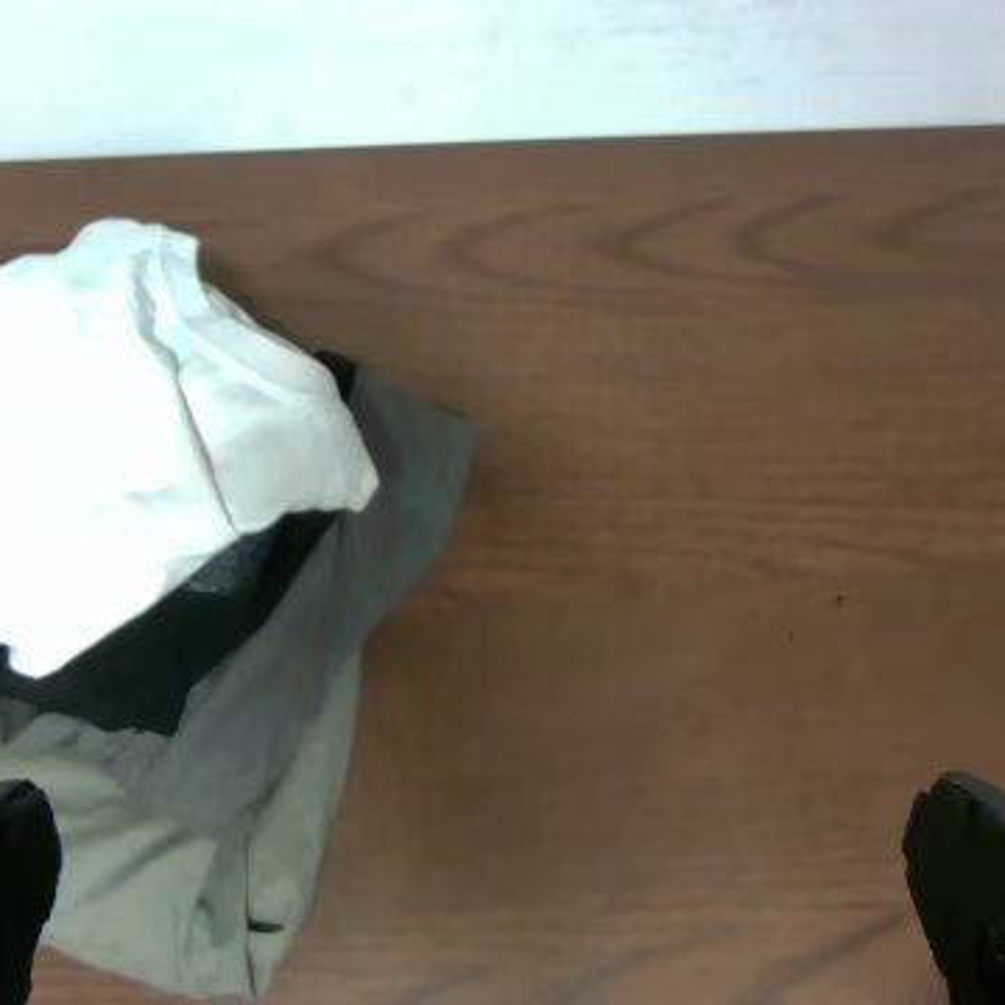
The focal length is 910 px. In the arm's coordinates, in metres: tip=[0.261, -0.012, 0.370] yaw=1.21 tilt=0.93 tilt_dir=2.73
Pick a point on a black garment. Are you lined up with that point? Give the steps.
Black garment: pixel (124, 685)
Where the gripper would land if it went straight down: (427, 933)
Offset right in the image: about -0.133 m
Offset up in the image: about 0.092 m
Image right, in the arm's axes = (cos(yaw), sin(yaw)) = (cos(1.21), sin(1.21)) = (0.353, 0.936)
Image up, in the arm's axes = (-sin(yaw), cos(yaw)) = (-0.936, 0.353)
Move = offset right * image right + offset up * image up = -0.133 * (0.353, 0.936) + 0.092 * (-0.936, 0.353) = (-0.133, -0.092) m
New position = tip + move = (0.261, -0.012) + (-0.133, -0.092) = (0.128, -0.104) m
Length of the move = sqrt((-0.133)^2 + (-0.092)^2) = 0.162 m
Lined up (within 0.02 m)? 0.162 >= 0.02, so no
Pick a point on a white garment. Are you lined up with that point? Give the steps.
White garment: pixel (68, 428)
Where the gripper would land if it went straight down: (427, 933)
Offset right in the image: about -0.158 m
Offset up in the image: about 0.184 m
Image right, in the arm's axes = (cos(yaw), sin(yaw)) = (cos(1.21), sin(1.21)) = (0.353, 0.936)
Image up, in the arm's axes = (-sin(yaw), cos(yaw)) = (-0.936, 0.353)
Move = offset right * image right + offset up * image up = -0.158 * (0.353, 0.936) + 0.184 * (-0.936, 0.353) = (-0.228, -0.083) m
New position = tip + move = (0.261, -0.012) + (-0.228, -0.083) = (0.033, -0.095) m
Length of the move = sqrt((-0.228)^2 + (-0.083)^2) = 0.243 m
Lined up (within 0.02 m)? 0.243 >= 0.02, so no
